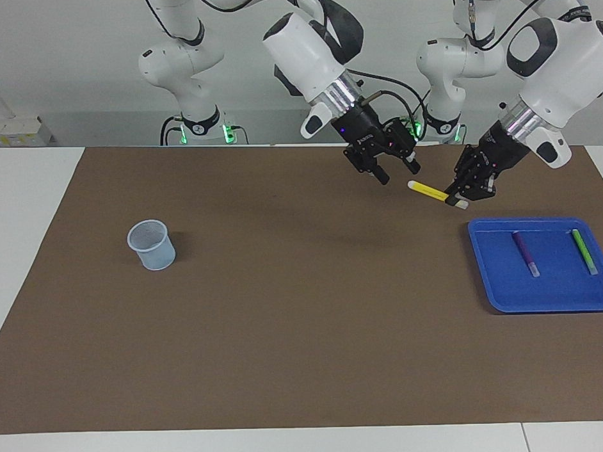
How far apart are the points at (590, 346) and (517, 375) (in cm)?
19.6
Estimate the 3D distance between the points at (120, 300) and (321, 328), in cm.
48.2
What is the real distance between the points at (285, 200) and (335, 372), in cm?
49.0
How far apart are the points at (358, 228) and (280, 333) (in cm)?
34.8
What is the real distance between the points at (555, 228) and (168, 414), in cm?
104.7
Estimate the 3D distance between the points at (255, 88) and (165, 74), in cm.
75.8
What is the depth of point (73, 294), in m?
0.936
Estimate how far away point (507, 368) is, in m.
0.851
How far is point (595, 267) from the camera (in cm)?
99.0
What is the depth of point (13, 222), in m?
1.050
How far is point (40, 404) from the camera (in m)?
0.797
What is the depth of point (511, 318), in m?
0.918
